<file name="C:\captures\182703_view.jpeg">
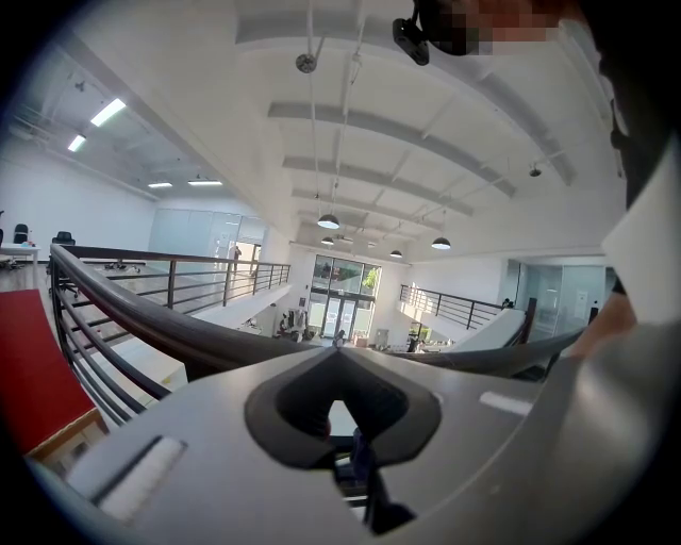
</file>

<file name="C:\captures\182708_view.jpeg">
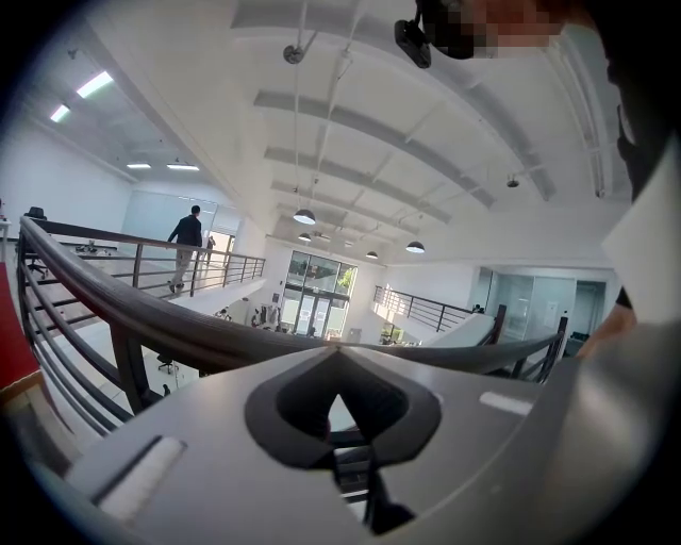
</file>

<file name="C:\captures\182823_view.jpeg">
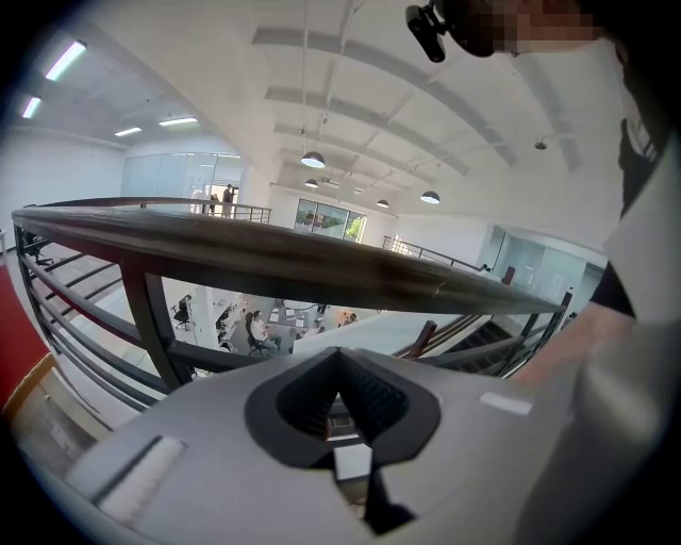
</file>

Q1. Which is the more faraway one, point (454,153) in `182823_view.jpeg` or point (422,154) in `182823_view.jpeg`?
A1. Point (422,154) in `182823_view.jpeg`.

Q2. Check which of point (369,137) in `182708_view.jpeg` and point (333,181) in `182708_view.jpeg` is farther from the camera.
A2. Point (333,181) in `182708_view.jpeg`.

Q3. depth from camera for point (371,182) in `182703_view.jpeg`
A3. 343 cm.

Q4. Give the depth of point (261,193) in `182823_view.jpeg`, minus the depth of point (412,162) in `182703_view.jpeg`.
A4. 216 cm.

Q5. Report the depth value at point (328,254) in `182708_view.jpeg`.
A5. 695 cm.

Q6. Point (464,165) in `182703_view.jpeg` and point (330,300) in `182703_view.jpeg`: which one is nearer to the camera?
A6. Point (464,165) in `182703_view.jpeg`.

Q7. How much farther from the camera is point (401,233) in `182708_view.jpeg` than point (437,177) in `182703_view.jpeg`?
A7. 290 cm.

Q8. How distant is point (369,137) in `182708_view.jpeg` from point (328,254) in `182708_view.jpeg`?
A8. 506 cm.

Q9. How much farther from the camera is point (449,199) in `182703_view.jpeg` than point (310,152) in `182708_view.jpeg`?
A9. 50 cm.

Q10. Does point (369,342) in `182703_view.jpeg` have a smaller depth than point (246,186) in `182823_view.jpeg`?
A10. No.

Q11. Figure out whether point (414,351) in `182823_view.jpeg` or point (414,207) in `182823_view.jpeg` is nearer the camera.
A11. Point (414,351) in `182823_view.jpeg`.

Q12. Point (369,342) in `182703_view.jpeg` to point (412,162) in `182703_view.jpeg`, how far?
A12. 725 cm.

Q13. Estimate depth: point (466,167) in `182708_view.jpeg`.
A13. 219 cm.

